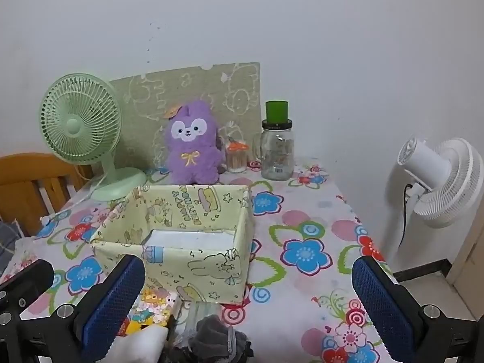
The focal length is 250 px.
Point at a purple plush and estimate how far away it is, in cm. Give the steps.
Location: (193, 143)
Edges: (165, 143), (216, 142)
Size in pixels = sqrt((216 - 165)^2 + (143 - 142)^2) = 51 px
Real size ≈ 12.8 cm
Distance = focal length * real size / size in pixels = 250 * 12.8 / 51 = 62.7 cm
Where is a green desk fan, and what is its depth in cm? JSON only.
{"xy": [81, 127], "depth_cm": 42.9}
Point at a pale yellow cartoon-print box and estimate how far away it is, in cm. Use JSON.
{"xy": [177, 253], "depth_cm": 25.3}
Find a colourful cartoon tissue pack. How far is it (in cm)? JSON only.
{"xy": [152, 308], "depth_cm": 26.3}
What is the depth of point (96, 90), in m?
0.42
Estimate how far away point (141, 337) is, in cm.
19.6
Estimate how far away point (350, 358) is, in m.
0.21
